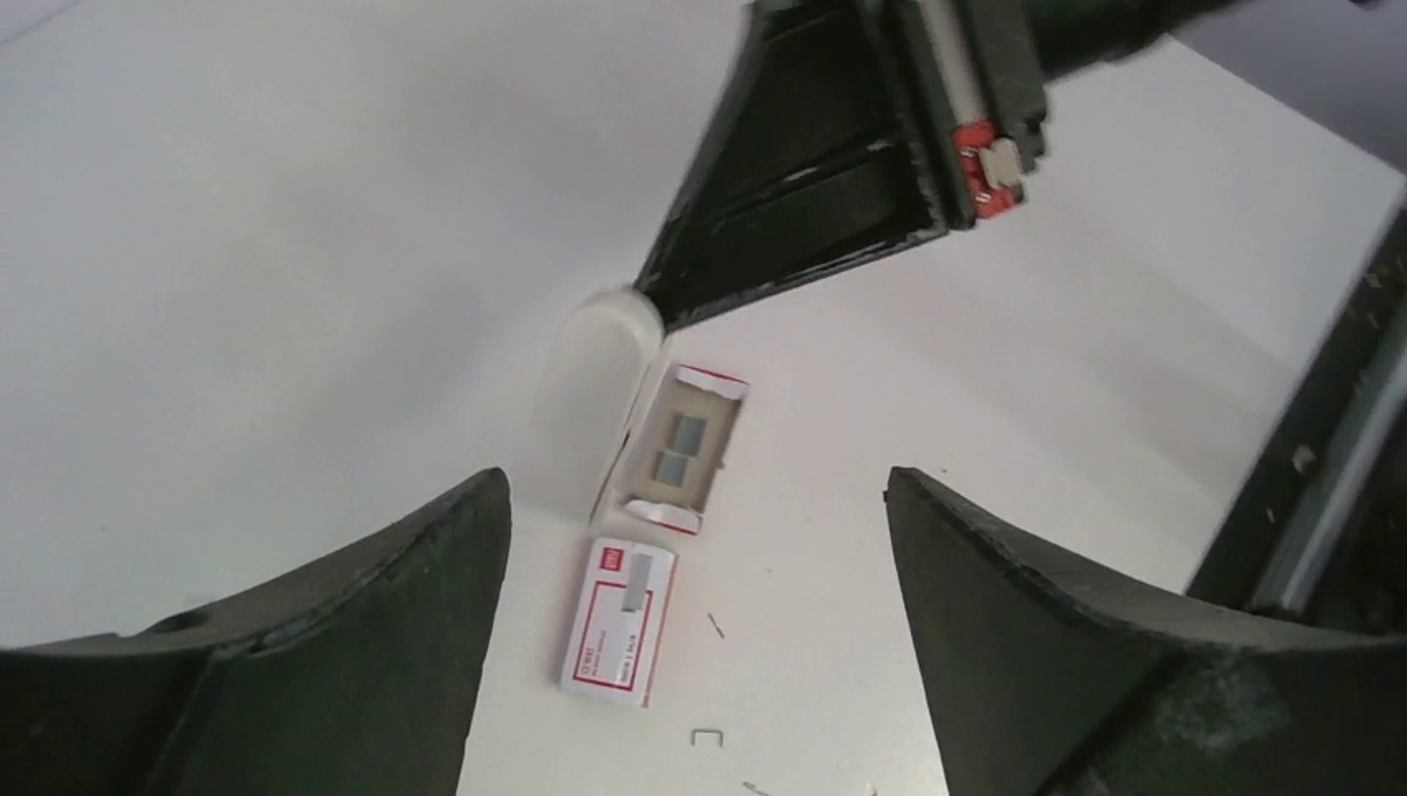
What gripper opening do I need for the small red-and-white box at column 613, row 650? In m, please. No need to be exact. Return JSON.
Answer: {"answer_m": 0.04}
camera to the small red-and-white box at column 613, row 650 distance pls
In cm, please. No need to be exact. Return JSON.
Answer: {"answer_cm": 31}
